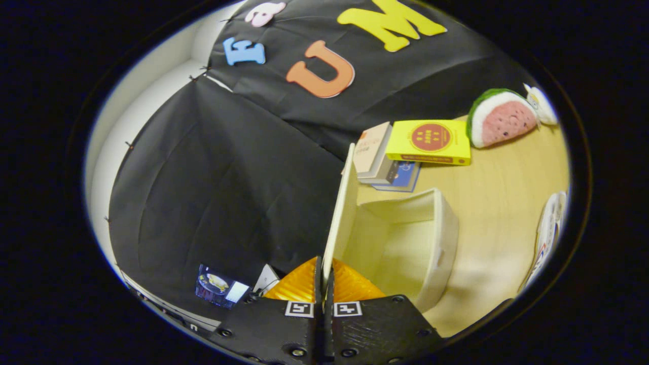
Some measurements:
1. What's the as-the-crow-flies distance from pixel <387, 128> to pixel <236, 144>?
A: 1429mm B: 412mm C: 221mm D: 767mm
D
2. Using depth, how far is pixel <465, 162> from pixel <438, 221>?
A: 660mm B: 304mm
B
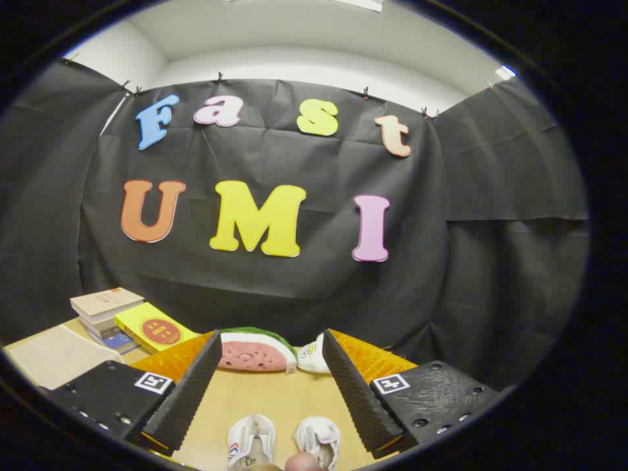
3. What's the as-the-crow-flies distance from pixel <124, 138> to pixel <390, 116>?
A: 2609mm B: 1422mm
B
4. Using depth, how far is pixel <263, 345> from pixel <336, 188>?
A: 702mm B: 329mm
A
